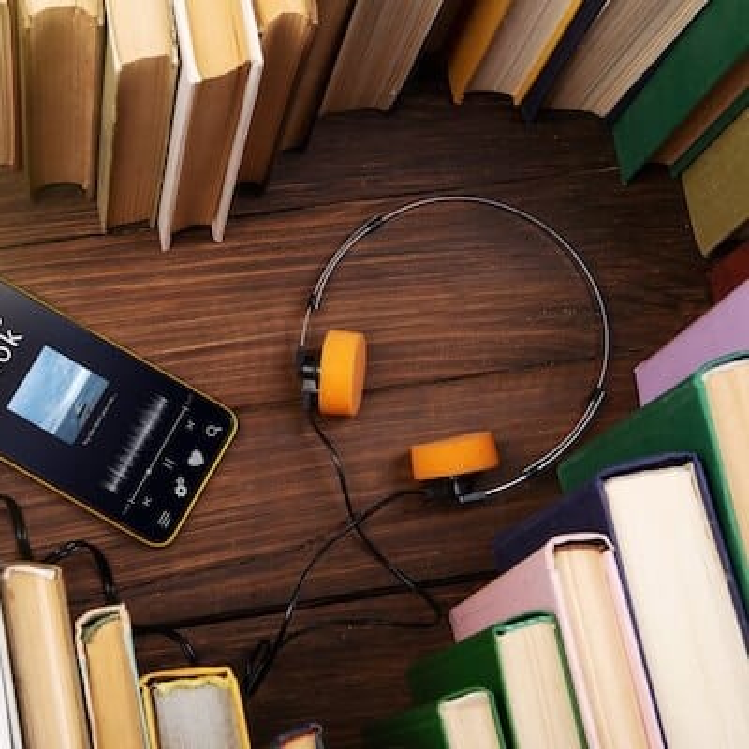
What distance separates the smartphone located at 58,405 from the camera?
34.3 inches

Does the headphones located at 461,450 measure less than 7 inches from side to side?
Yes

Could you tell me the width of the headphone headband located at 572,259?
5.4 inches

